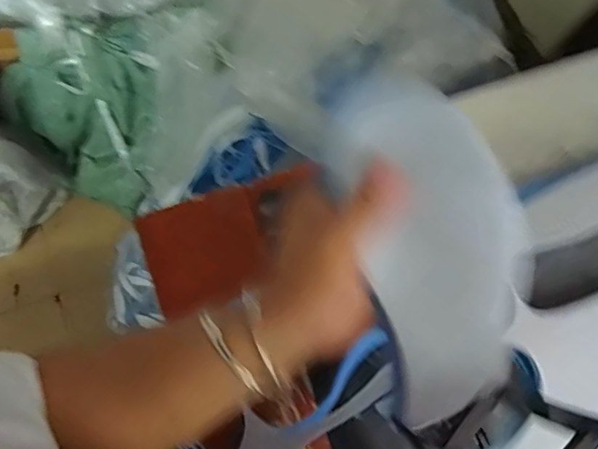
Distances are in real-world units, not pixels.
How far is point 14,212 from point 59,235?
140 mm

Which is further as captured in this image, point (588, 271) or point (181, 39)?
point (181, 39)

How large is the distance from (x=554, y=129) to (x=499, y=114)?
54mm

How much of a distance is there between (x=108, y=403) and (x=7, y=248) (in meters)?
1.251

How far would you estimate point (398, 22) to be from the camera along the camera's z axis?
24.79 inches

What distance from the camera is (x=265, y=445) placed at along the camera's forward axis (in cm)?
39.7

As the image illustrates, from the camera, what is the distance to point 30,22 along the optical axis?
96.2 cm

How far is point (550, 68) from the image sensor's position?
57.5 centimetres

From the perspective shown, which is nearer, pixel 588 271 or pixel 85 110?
pixel 588 271

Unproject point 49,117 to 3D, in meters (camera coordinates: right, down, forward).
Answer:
(-0.587, -0.250, 1.148)

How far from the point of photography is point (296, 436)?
1.287 feet

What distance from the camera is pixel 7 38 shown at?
0.994 metres

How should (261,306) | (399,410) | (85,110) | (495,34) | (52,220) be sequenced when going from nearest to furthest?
1. (261,306)
2. (399,410)
3. (495,34)
4. (85,110)
5. (52,220)

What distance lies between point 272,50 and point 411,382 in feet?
1.621

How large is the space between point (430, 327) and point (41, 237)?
1.358m

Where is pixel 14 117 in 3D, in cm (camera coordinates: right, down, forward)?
(-68.6, -25.8, 117.0)

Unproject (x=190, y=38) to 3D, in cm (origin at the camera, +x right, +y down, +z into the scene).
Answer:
(-16.0, -26.9, 73.7)

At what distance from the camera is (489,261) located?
290 mm

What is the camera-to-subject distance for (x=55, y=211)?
1.418m

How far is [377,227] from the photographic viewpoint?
28.9 centimetres

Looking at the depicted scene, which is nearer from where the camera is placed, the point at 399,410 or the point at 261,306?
the point at 261,306

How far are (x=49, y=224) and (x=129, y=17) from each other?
0.696 metres

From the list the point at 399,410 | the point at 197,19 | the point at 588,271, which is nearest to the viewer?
the point at 399,410
